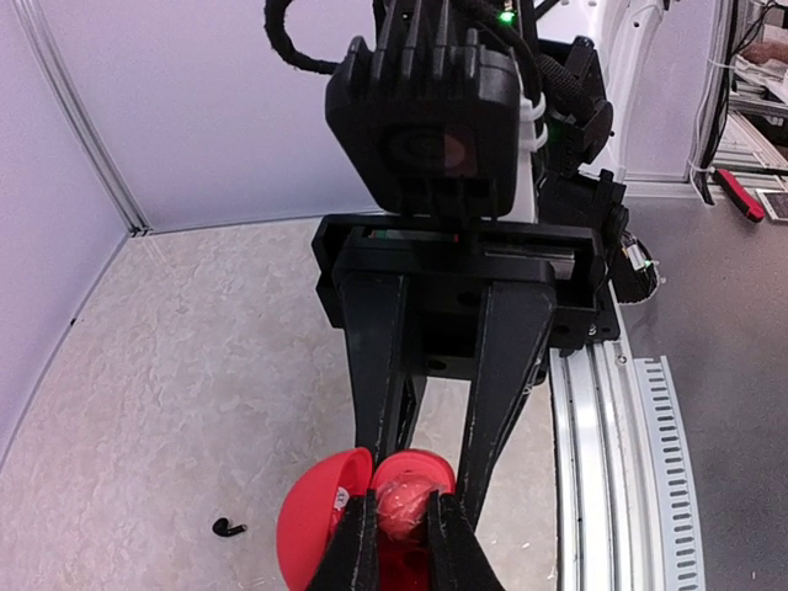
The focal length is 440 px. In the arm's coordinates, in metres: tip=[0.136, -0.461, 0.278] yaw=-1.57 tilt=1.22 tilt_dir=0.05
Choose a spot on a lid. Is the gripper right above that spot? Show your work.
Lid: at (315, 523)
Where the gripper would land: (400, 511)
Error right in the image ≈ -0.018 m
Error up in the image ≈ -0.005 m
Image right, in the arm's axes = (cos(yaw), sin(yaw)) = (cos(-1.57), sin(-1.57)) = (0.001, -1.000)
Image up, in the arm's axes = (-sin(yaw), cos(yaw)) = (1.000, 0.001)
Move = error right * image right + error up * image up = -0.018 * (0.001, -1.000) + (-0.005) * (1.000, 0.001) = (-0.005, 0.018) m
Goal = tip + move = (0.136, -0.461) + (-0.005, 0.018) = (0.131, -0.443) m
Distance to move = sqrt((-0.005)^2 + 0.018^2) = 0.019 m
Lined up (within 0.02 m)? 0.019 < 0.02, so yes
